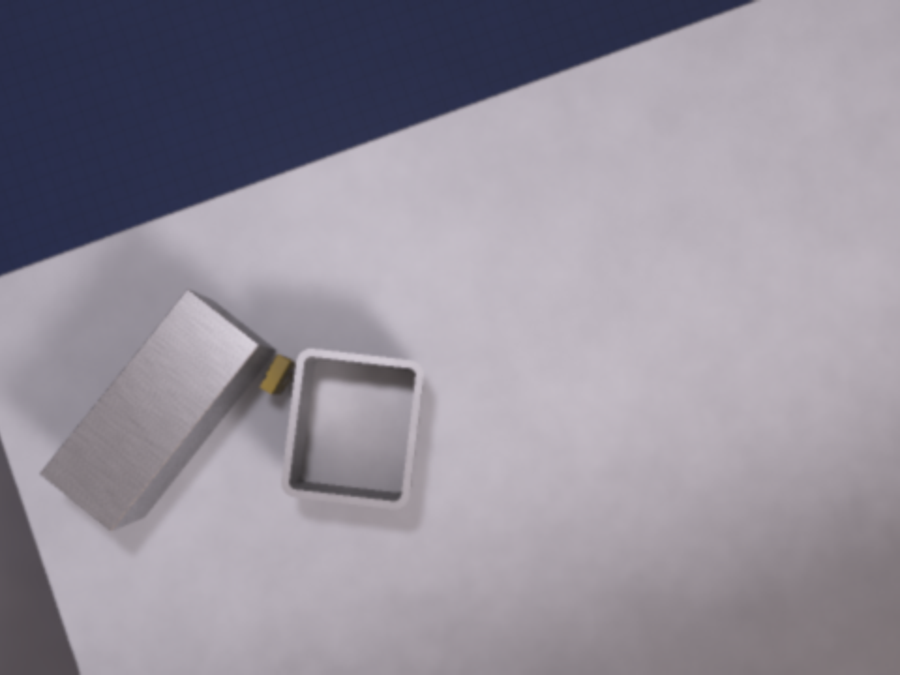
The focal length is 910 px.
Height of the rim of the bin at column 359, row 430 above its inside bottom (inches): 3
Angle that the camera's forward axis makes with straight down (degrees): 4
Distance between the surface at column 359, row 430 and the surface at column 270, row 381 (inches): 4
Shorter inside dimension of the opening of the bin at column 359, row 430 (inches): 4
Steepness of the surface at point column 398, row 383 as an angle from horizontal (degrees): 0
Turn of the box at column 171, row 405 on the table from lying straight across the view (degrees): 52
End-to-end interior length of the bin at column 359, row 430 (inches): 4
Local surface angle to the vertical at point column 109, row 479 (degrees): 90
